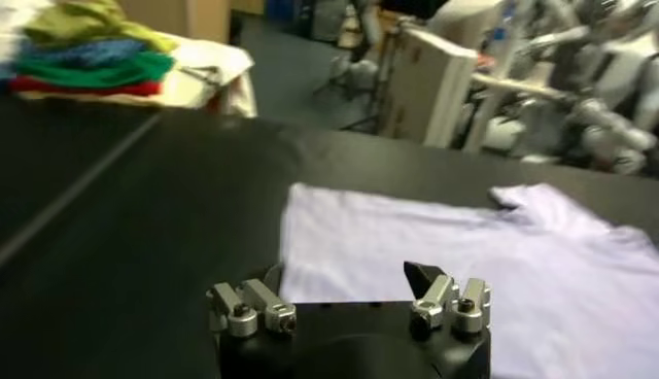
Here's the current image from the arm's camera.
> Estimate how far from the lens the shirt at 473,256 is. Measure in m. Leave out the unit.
0.418
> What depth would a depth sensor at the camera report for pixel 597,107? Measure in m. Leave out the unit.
1.553
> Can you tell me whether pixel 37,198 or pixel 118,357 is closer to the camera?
pixel 118,357
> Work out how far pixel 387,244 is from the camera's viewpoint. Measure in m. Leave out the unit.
0.412
